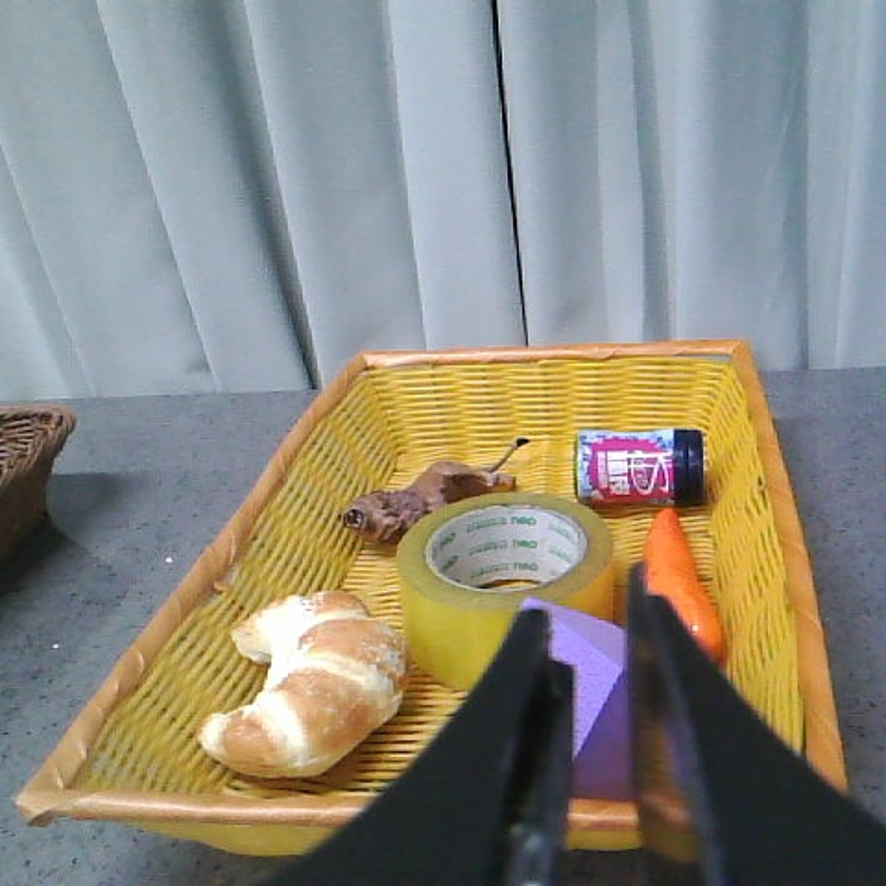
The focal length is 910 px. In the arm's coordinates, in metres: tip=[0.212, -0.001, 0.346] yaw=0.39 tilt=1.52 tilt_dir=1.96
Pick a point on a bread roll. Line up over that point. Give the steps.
Bread roll: at (335, 683)
Going straight down, the gripper lands: below the picture
Error right in the picture: about -0.124 m
Error up in the picture: about 0.215 m
Picture right, in the arm's axes = (cos(yaw), sin(yaw)) = (cos(0.39), sin(0.39)) = (0.925, 0.380)
Picture up, in the arm's axes = (-sin(yaw), cos(yaw)) = (-0.380, 0.925)
Move = error right * picture right + error up * picture up = -0.124 * (0.925, 0.380) + 0.215 * (-0.380, 0.925) = (-0.196, 0.152) m
Goal = tip + move = (0.212, -0.001) + (-0.196, 0.152) = (0.016, 0.151) m
Distance to move = sqrt((-0.196)^2 + 0.152^2) = 0.248 m
Lined up already (within 0.02 m)? 0.248 >= 0.02, so no
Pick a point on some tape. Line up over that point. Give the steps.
Tape: at (499, 549)
Going straight down, the gripper lands: below the picture
Error right in the picture: about -0.067 m
Error up in the picture: about 0.343 m
Picture right, in the arm's axes = (cos(yaw), sin(yaw)) = (cos(0.39), sin(0.39)) = (0.925, 0.380)
Picture up, in the arm's axes = (-sin(yaw), cos(yaw)) = (-0.380, 0.925)
Move = error right * picture right + error up * picture up = -0.067 * (0.925, 0.380) + 0.343 * (-0.380, 0.925) = (-0.192, 0.292) m
Goal = tip + move = (0.212, -0.001) + (-0.192, 0.292) = (0.020, 0.291) m
Distance to move = sqrt((-0.192)^2 + 0.292^2) = 0.349 m
Lined up already (within 0.02 m)? 0.349 >= 0.02, so no
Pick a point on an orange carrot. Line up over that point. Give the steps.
Orange carrot: at (670, 573)
Going straight down, the gripper lands: below the picture
Error right in the picture: about 0.025 m
Error up in the picture: about 0.296 m
Picture right, in the arm's axes = (cos(yaw), sin(yaw)) = (cos(0.39), sin(0.39)) = (0.925, 0.380)
Picture up, in the arm's axes = (-sin(yaw), cos(yaw)) = (-0.380, 0.925)
Move = error right * picture right + error up * picture up = 0.025 * (0.925, 0.380) + 0.296 * (-0.380, 0.925) = (-0.089, 0.283) m
Goal = tip + move = (0.212, -0.001) + (-0.089, 0.283) = (0.123, 0.282) m
Distance to move = sqrt((-0.089)^2 + 0.283^2) = 0.297 m
Lined up already (within 0.02 m)? 0.297 >= 0.02, so no
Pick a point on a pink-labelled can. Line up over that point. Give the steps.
Pink-labelled can: at (622, 466)
Going straight down, the gripper lands: below the picture
Error right in the picture: about 0.006 m
Error up in the picture: about 0.395 m
Picture right, in the arm's axes = (cos(yaw), sin(yaw)) = (cos(0.39), sin(0.39)) = (0.925, 0.380)
Picture up, in the arm's axes = (-sin(yaw), cos(yaw)) = (-0.380, 0.925)
Move = error right * picture right + error up * picture up = 0.006 * (0.925, 0.380) + 0.395 * (-0.380, 0.925) = (-0.145, 0.368) m
Goal = tip + move = (0.212, -0.001) + (-0.145, 0.368) = (0.067, 0.367) m
Distance to move = sqrt((-0.145)^2 + 0.368^2) = 0.396 m
Lined up already (within 0.02 m)? 0.396 >= 0.02, so no
